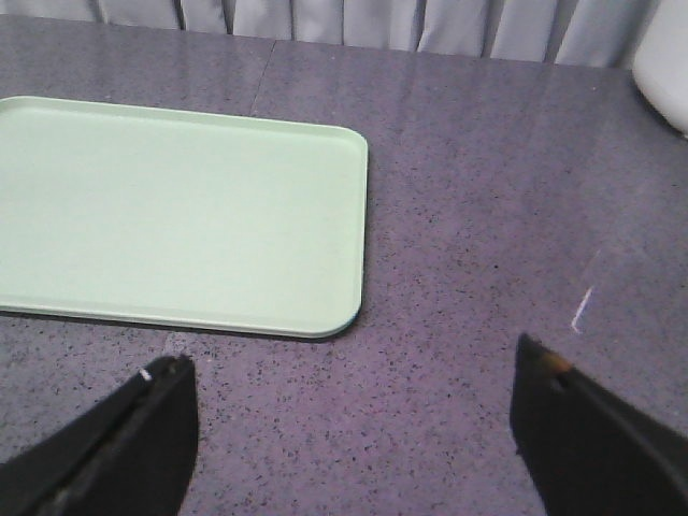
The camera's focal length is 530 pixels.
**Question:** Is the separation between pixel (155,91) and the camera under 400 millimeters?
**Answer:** No

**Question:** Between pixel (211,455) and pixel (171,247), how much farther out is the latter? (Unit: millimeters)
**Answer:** About 112 millimeters

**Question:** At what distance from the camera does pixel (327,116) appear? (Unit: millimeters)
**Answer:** About 573 millimeters

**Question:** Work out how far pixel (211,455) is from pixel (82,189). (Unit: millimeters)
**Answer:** About 268 millimeters

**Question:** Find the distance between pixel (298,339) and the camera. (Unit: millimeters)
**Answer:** About 354 millimeters

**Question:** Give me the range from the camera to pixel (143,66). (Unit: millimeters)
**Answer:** About 630 millimeters

